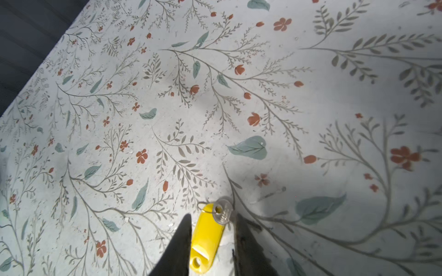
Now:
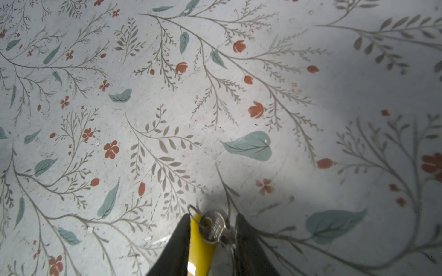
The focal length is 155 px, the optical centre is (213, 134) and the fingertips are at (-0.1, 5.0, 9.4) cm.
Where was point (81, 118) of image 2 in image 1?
[119, 133]
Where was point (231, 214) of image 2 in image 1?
[235, 203]
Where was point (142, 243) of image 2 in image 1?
[166, 229]
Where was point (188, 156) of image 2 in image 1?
[201, 158]
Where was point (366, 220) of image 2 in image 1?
[345, 204]
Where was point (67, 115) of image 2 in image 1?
[108, 131]
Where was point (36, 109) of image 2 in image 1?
[85, 128]
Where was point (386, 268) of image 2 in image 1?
[363, 242]
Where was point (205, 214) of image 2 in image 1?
[215, 202]
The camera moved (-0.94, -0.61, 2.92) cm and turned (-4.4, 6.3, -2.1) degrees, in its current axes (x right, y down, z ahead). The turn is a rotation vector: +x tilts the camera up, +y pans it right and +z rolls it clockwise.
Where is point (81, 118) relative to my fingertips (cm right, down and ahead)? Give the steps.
Same point in image 1: (119, 133)
Lens distortion: small
Without the rotation = (119, 133) rotated by (4.4, -6.3, 2.1) degrees = (94, 116)
Parallax in x = 94 − 81 = 13 px
Pixels from centre = 94 − 213 = -119 px
Depth = (focal length × move right − pixels from centre × move ahead) ÷ parallax = (155 × (-0.94) − (-119) × 2.92) ÷ 13 = (-145.7 − (-347.48)) ÷ 13 = 201.78 ÷ 13 = 15.5 cm
Right of the camera = (x − centre x) × depth ÷ focal length = (81 − 213) × 15.5 ÷ 155 = -13.2 cm
Down from the camera = (y − centre y) × depth ÷ focal length = (118 − 134) × 15.5 ÷ 155 = -1.6 cm
From the fingertips = (right, down, depth) − fingertips = (-13.2, -1.6, 15.5) − (-0.1, 5.0, 9.4) = (-13.1, -6.6, 6.1) cm
Between the fingers? no
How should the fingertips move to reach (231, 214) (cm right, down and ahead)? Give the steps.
Same point in image 1: (235, 203)
Lens distortion: small
Without the rotation = (235, 203) rotated by (4.4, -6.3, 2.1) degrees = (215, 189)
Parallax in y = 189 − 214 = -25 px
Pixels from centre = 189 − 134 = 55 px
Depth = (focal length × move down − pixels from centre × move ahead) ÷ parallax = (155 × (-0.61) − 55 × 2.92) ÷ (-25) = (-94.55 − 160.6) ÷ (-25) = -255.15 ÷ (-25) = 10.2 cm
Right of the camera ≈ 1.2 cm
Down from the camera ≈ 4.9 cm
From the fingertips = (right, down, depth) − fingertips = (1.2, 4.9, 10.2) − (-0.1, 5.0, 9.4) = (1.3, -0.1, 0.8) cm
Between the fingers? maybe
